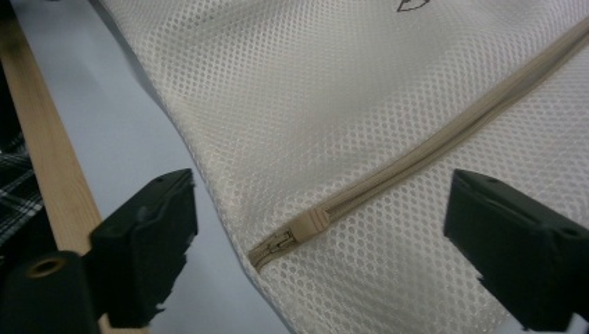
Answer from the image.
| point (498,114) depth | 0.155 m |
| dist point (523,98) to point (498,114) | 0.019 m |
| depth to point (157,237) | 0.070 m |
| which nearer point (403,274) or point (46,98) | point (403,274) |
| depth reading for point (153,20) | 0.203 m |
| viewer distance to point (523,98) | 0.158 m |
